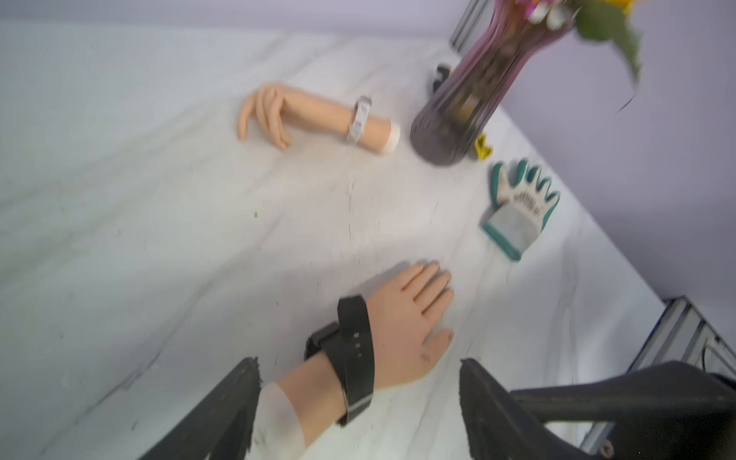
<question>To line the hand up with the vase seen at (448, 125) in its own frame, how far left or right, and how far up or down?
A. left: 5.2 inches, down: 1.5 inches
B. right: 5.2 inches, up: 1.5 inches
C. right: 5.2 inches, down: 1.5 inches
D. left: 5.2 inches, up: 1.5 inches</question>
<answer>B</answer>
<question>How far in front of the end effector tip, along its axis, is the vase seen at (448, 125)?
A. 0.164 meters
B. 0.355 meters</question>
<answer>B</answer>
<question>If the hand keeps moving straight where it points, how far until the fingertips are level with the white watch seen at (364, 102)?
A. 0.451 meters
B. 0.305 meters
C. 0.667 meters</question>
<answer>B</answer>
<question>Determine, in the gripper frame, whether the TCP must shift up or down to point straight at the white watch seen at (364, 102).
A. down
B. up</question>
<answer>B</answer>
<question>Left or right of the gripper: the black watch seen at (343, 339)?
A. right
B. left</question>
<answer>B</answer>
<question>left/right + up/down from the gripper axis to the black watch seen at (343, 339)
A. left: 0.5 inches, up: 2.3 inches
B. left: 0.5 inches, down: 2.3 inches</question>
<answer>B</answer>
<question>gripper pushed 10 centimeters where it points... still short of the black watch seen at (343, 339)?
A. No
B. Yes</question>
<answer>A</answer>
